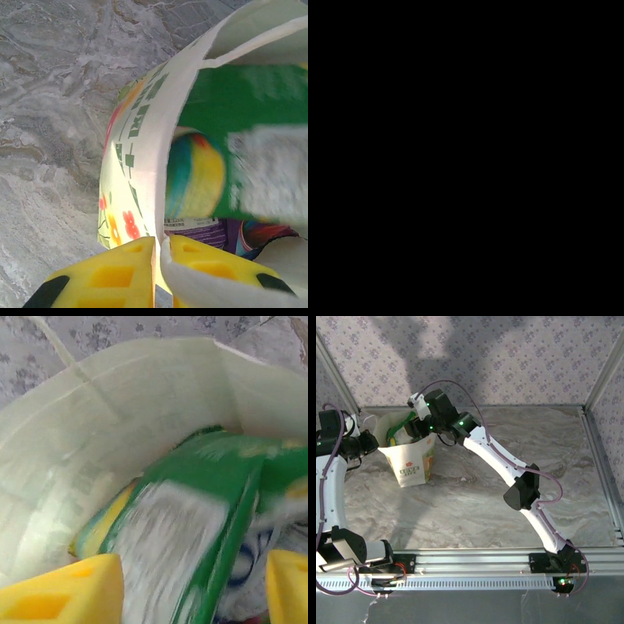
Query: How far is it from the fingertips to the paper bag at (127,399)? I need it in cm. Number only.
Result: 13.0
